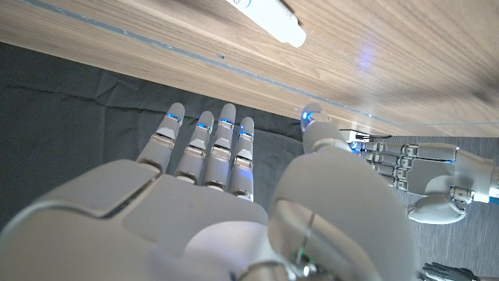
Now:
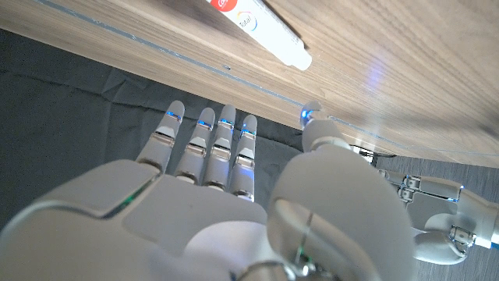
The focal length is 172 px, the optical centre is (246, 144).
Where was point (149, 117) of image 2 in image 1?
[144, 118]
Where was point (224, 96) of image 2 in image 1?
[219, 89]
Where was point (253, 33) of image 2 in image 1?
[246, 10]
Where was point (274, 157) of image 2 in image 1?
[272, 148]
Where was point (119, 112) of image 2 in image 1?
[114, 115]
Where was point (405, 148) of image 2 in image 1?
[400, 126]
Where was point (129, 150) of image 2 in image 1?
[126, 151]
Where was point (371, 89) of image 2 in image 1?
[365, 63]
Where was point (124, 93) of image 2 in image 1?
[117, 96]
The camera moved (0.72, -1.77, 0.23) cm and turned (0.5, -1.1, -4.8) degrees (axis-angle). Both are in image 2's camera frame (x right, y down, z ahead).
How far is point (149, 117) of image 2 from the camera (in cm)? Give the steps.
In image 1: (144, 118)
Lens distortion: small
Corrected for the turn = (144, 118) rotated by (-0.5, 1.1, 4.8) degrees = (151, 112)
Parallax in y = 112 - 117 = -5 px, too small to triangulate
Estimated depth ≈ 59.1 cm
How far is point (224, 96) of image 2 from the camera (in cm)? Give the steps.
In image 1: (219, 89)
Lens distortion: small
Corrected for the turn = (219, 89) rotated by (-0.5, 1.1, 4.8) degrees = (227, 89)
Parallax in y = 89 - 96 = -7 px, too small to triangulate
Estimated depth ≈ 47.0 cm
